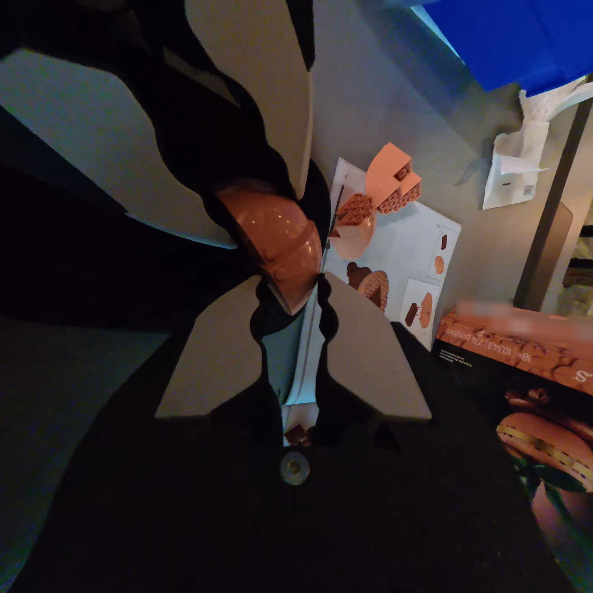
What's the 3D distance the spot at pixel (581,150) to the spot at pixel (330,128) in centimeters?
Close to 48.5 cm.
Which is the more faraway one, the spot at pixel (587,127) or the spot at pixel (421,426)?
The farther one is the spot at pixel (587,127).
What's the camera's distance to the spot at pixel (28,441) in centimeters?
Its depth is about 12.7 cm.
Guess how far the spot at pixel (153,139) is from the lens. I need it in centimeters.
It's roughly 7.6 cm from the lens.
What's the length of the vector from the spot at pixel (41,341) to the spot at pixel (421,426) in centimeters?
Roughly 16.6 cm.
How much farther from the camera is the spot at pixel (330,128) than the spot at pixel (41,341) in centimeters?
My estimate is 5.1 cm.
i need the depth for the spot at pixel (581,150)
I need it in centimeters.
Close to 38.7 cm.
